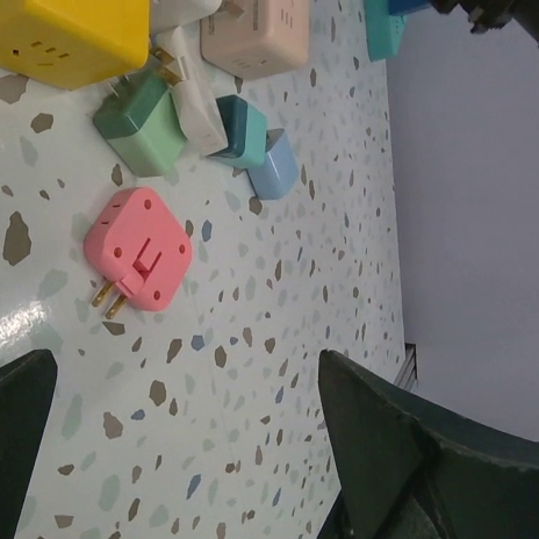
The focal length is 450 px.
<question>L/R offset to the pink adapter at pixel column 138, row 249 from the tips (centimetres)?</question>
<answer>3 centimetres to the left.</answer>
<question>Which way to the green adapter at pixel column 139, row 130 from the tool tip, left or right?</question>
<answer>Left.</answer>
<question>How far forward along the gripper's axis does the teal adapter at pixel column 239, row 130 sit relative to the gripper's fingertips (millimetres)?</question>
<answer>Roughly 205 millimetres.</answer>
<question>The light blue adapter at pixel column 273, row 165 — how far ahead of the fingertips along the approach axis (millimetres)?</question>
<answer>Roughly 221 millimetres.</answer>
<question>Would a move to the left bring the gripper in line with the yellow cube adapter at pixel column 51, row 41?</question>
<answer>Yes.</answer>
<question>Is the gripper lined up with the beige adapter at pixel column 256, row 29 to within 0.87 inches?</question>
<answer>No.</answer>
